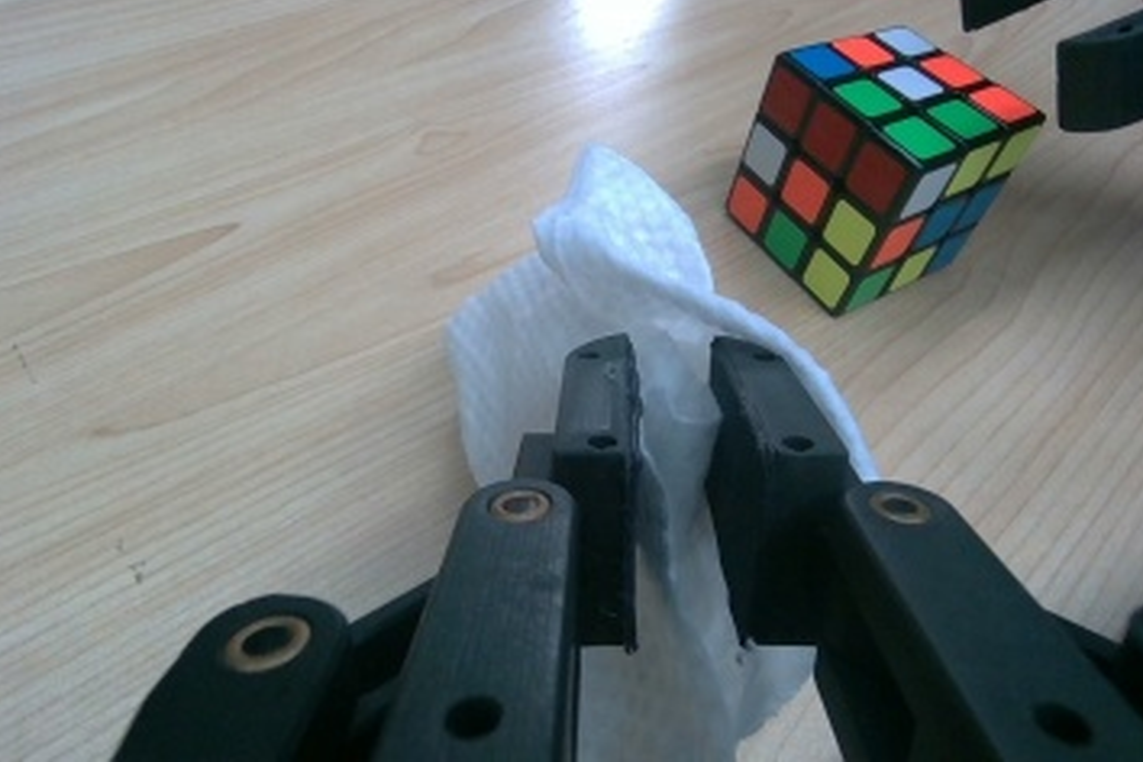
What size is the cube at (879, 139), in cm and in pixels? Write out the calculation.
True size: about 7.6 cm
Opposite edges: (791, 275), (937, 50)
Size in pixels = sqrt((937 - 791)^2 + (275 - 50)^2) = 268 px
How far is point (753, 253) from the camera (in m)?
0.23
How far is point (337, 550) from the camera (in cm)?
15.4
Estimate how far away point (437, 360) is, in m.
0.19
